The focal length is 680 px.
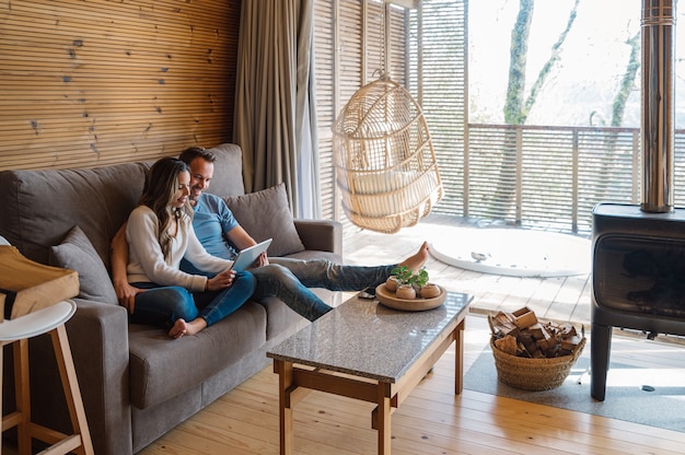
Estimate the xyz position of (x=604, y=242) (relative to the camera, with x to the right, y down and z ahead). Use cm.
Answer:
(108, 6, 278)

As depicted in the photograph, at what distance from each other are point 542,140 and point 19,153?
485 centimetres

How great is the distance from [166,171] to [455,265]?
8.97 feet

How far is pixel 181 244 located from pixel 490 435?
148 cm

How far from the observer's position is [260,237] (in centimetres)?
354

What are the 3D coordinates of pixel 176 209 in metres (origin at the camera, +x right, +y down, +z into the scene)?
(-0.71, -0.08, 2.90)

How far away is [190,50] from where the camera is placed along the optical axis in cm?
384

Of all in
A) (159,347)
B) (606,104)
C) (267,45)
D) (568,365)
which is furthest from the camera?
(606,104)

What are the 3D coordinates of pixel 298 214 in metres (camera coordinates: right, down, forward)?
(-0.28, -0.08, 4.30)

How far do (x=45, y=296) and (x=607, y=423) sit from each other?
2087mm

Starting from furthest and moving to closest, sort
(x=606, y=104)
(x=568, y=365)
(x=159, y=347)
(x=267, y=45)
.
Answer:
(x=606, y=104) > (x=267, y=45) > (x=568, y=365) > (x=159, y=347)

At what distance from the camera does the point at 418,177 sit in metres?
4.44

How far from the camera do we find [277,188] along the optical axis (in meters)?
3.78

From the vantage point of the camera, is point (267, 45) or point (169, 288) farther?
point (267, 45)

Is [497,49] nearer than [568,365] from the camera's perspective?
No

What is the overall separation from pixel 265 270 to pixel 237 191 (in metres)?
0.88

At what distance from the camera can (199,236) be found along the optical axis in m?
3.16

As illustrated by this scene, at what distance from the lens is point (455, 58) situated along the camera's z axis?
6.64 meters

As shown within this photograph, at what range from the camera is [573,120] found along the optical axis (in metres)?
6.65

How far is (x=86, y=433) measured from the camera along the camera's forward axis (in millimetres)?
2129

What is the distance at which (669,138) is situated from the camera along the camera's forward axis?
287cm

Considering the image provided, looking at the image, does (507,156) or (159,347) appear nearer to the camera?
(159,347)

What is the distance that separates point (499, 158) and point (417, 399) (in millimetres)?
4206
